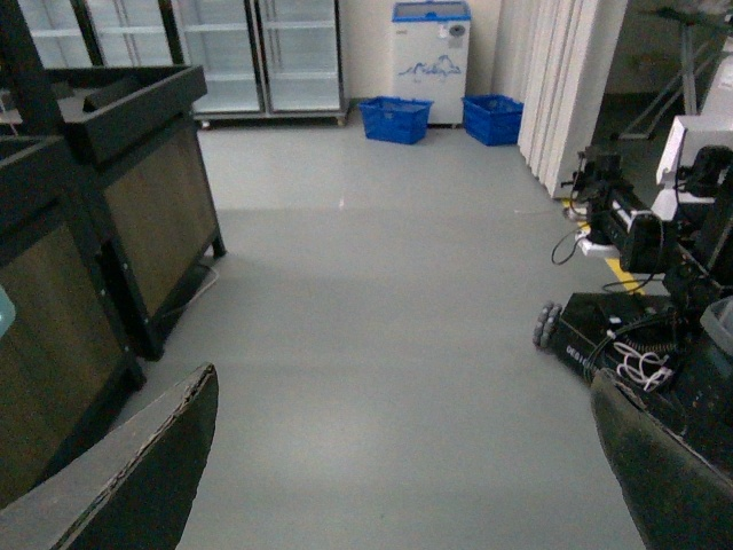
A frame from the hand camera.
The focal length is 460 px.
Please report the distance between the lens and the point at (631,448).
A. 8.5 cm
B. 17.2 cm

A

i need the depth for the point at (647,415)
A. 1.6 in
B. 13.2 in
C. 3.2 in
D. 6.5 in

C

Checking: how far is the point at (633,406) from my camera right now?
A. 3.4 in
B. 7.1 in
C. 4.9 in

A

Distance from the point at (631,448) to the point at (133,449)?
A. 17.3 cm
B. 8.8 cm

B

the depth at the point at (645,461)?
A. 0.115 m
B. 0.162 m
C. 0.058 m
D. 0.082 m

D

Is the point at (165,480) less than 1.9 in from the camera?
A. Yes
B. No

B

